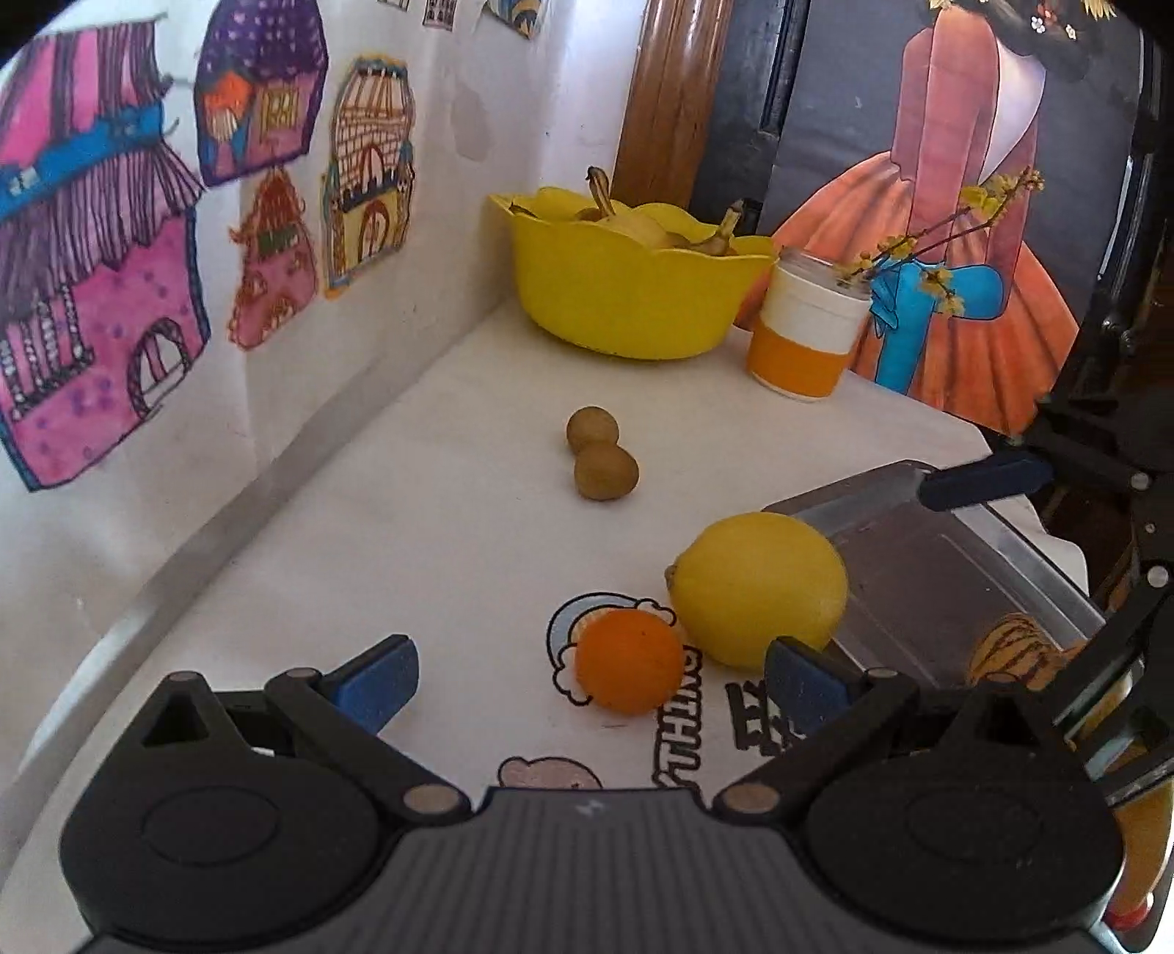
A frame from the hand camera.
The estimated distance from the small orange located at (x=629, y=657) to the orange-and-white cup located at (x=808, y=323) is 302 mm.
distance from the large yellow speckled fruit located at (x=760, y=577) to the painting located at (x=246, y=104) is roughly 212 mm
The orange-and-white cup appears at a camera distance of 352 mm.
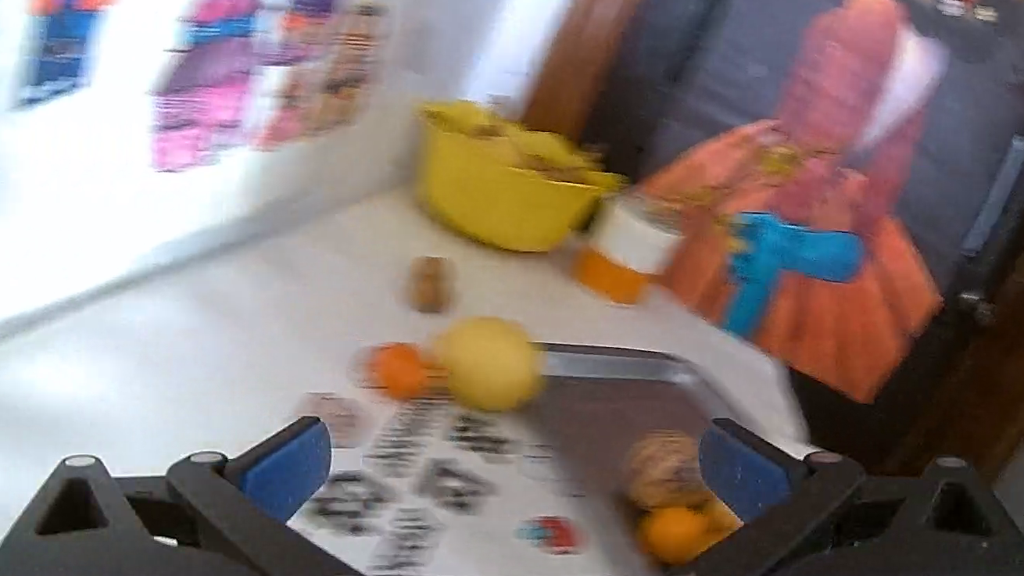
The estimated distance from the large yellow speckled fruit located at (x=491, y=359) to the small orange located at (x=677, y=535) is 138 mm.
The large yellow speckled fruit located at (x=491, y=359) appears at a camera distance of 317 mm.
